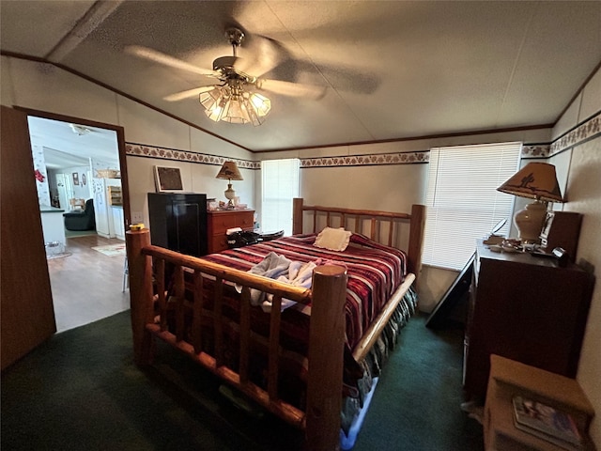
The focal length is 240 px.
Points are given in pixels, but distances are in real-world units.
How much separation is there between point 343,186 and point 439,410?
2393 mm

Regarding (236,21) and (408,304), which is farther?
(408,304)

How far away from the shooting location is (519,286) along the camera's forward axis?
4.39 feet

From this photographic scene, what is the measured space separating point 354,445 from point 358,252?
1.54 metres

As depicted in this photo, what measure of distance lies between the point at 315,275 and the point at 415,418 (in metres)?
1.30

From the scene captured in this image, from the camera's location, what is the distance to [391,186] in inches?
114

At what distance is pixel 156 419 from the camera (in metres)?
1.43

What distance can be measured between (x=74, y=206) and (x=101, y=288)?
21.0ft

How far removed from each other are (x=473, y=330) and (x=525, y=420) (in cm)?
46

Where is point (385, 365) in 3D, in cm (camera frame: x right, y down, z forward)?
(69, 113, 197)

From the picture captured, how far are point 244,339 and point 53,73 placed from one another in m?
2.76

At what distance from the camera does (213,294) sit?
1534mm

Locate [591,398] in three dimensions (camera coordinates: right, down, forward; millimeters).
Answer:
(1302, 776, 1095)

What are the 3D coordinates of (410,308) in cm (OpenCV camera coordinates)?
(111, 83, 246)

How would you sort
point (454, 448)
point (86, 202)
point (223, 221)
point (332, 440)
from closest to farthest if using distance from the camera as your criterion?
1. point (332, 440)
2. point (454, 448)
3. point (223, 221)
4. point (86, 202)

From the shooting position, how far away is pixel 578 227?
141 centimetres

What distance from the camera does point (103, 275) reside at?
3.68 m

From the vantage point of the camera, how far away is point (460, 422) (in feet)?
4.85

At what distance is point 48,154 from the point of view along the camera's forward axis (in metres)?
6.51

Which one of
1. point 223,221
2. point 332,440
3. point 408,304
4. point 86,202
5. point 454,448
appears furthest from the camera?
point 86,202

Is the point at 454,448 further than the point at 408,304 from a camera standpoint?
No

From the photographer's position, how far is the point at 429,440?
53.9 inches
